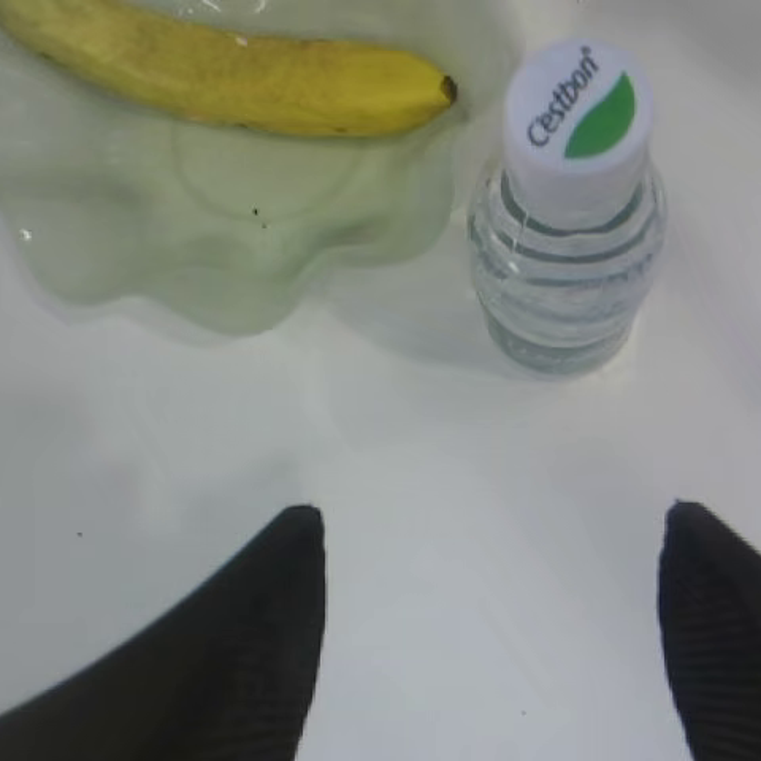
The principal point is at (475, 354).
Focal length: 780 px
If the gripper's fingertips are the origin and the axes are the camera's (x right, y down, z forward), what are the banana's coordinates in centimeters?
=> (-11.1, -15.3, 21.4)
Relative to the point where the closed fingertips meet, find the position of the bottle along the camera axes x right, y down, z forward. Give the answer in centimeters.
=> (1.9, -8.1, 4.2)
